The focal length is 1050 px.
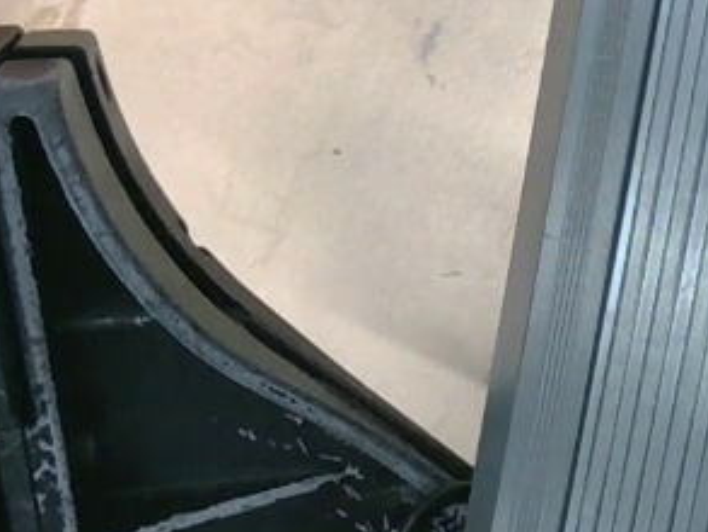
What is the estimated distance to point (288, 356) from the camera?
0.637 feet

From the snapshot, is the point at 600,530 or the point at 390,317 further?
the point at 390,317

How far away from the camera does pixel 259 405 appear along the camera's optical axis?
0.600 ft

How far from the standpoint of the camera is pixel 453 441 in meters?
0.271

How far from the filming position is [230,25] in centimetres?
34.8

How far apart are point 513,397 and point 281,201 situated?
0.194 m

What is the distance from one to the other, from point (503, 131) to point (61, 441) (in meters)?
0.146

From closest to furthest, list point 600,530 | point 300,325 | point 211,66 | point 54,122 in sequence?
point 600,530 → point 54,122 → point 300,325 → point 211,66

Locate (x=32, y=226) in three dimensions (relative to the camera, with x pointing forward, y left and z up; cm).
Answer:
(15.9, 4.7, 0.5)

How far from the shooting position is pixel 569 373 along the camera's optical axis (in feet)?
0.441

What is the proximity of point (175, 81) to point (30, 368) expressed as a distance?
0.220m

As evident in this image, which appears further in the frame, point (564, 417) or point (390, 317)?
point (390, 317)

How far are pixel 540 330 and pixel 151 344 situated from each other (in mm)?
67

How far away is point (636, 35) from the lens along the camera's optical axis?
131mm

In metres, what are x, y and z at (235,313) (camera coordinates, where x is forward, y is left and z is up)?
(0.194, 0.021, -0.009)

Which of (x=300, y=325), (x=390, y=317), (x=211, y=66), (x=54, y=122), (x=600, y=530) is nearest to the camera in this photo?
(x=600, y=530)

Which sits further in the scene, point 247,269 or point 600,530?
point 247,269

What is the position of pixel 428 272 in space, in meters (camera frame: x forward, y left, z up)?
(0.282, -0.020, -0.002)

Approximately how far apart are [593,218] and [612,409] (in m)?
0.025

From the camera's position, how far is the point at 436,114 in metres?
0.286

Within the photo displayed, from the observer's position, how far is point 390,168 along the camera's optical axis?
0.295m

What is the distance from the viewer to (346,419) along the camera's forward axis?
7.43 inches

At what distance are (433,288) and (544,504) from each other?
14.8cm
